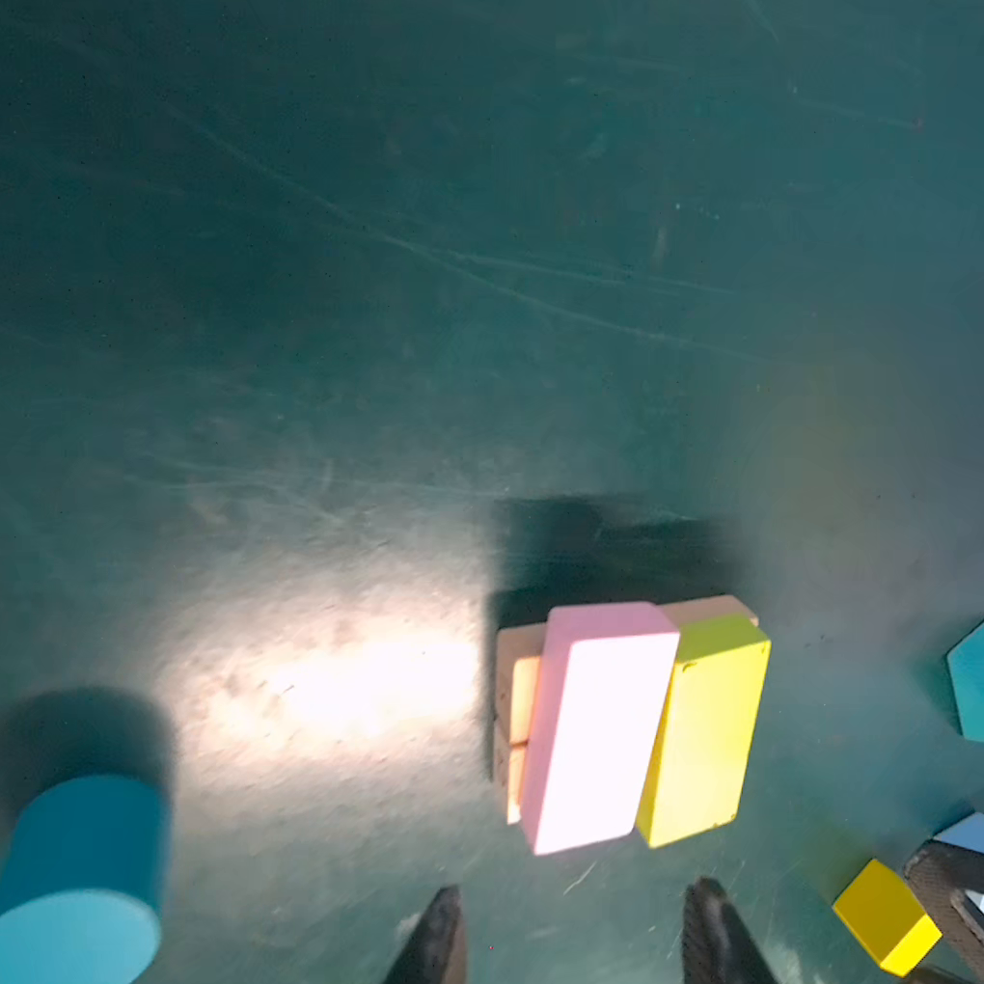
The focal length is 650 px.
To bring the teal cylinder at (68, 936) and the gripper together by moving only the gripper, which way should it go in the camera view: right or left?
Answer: Left
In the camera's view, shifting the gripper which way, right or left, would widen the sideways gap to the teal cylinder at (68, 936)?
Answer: Right
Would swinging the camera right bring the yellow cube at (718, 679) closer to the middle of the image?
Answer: Yes
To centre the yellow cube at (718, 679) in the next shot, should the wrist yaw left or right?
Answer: Right
